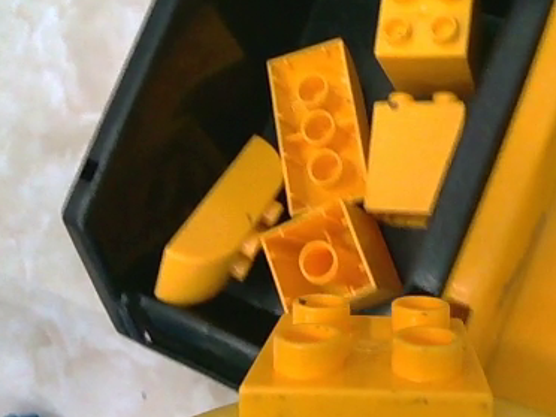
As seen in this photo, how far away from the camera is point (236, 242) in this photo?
0.658 ft

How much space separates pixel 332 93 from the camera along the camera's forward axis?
0.224 meters

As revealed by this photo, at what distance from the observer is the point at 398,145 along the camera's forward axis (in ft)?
0.644

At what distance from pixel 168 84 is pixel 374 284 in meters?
0.094

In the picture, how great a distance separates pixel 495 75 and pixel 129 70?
11.4 cm

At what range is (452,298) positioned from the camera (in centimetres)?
13.8

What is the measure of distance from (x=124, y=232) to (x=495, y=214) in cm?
12.5

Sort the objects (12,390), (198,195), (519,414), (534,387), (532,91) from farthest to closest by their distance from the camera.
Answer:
(12,390) > (198,195) > (534,387) > (532,91) > (519,414)

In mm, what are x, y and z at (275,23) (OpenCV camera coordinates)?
(0, -75, 238)

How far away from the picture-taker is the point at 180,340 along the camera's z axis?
0.720 ft

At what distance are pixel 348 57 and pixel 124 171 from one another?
9.3 cm

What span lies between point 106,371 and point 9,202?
10.5cm

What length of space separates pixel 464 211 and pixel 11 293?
24.1 cm

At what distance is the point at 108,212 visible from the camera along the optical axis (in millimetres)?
198

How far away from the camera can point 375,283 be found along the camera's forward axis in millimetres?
185

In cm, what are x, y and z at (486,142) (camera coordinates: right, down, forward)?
(5.2, -1.6, 14.1)

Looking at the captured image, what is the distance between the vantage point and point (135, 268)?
0.216 m

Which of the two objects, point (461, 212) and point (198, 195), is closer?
point (461, 212)

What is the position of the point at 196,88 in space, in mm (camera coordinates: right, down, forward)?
(-28, -42, 212)

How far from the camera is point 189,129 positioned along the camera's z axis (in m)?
0.217

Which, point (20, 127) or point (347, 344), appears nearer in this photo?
point (347, 344)

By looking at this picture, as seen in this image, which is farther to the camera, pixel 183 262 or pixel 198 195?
pixel 198 195

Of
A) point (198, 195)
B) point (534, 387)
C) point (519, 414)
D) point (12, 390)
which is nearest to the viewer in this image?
point (519, 414)
